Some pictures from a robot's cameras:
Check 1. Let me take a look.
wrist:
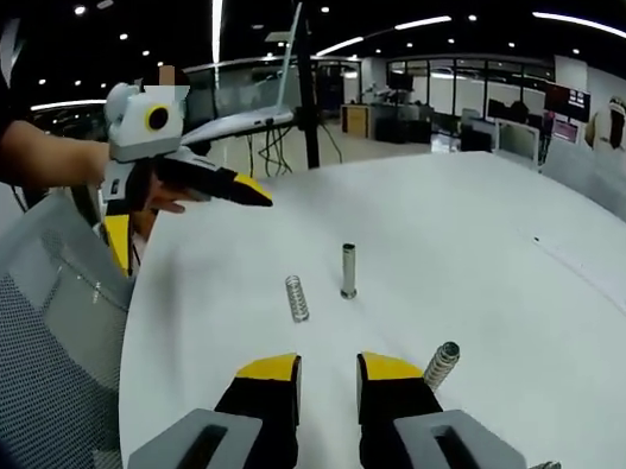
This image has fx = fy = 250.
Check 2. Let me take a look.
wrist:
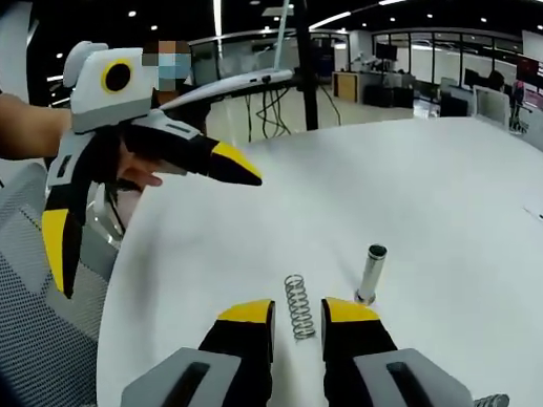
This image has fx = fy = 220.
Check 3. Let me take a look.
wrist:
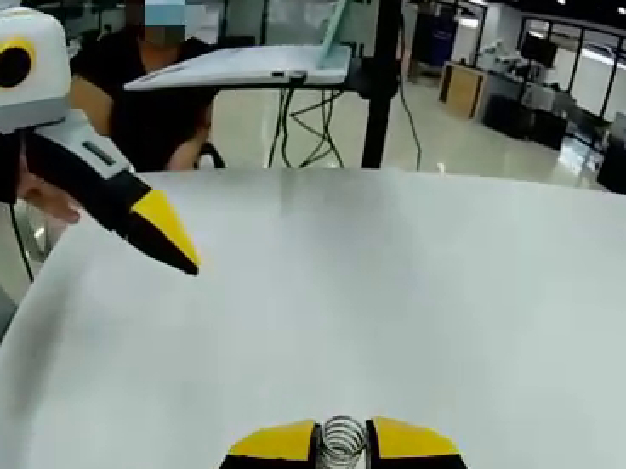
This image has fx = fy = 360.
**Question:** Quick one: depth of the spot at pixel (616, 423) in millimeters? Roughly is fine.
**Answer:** roughly 173 millimetres

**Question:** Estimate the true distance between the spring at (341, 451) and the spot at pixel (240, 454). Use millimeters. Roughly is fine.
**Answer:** roughly 44 millimetres

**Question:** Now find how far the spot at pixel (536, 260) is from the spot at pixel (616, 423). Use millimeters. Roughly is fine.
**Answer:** roughly 218 millimetres

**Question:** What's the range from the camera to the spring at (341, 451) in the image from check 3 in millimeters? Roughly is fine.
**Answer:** roughly 109 millimetres

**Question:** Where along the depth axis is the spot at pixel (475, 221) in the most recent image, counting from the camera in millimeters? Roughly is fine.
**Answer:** roughly 420 millimetres

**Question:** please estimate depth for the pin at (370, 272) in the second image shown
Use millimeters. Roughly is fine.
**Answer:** roughly 127 millimetres

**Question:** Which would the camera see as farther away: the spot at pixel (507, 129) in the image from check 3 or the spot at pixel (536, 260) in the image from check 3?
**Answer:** the spot at pixel (507, 129) in the image from check 3

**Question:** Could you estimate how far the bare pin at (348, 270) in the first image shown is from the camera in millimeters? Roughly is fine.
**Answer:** roughly 224 millimetres

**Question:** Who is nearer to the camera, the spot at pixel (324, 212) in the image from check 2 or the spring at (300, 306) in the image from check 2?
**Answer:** the spring at (300, 306) in the image from check 2

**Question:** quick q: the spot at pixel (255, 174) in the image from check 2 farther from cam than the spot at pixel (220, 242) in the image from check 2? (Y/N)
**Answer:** N

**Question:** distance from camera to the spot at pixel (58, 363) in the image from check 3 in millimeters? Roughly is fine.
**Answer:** roughly 201 millimetres

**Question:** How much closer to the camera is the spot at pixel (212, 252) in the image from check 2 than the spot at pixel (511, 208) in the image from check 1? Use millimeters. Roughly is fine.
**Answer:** 178 millimetres

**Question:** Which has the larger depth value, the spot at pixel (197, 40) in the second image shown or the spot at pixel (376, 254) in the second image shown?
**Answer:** the spot at pixel (197, 40) in the second image shown

